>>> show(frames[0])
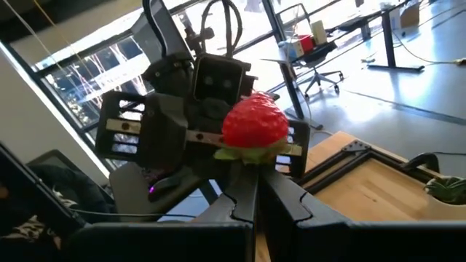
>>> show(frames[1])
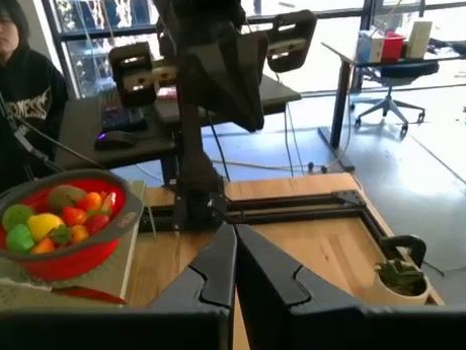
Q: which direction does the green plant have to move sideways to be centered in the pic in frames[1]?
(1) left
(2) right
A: (1) left
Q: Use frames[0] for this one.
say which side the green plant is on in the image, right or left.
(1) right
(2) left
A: (1) right
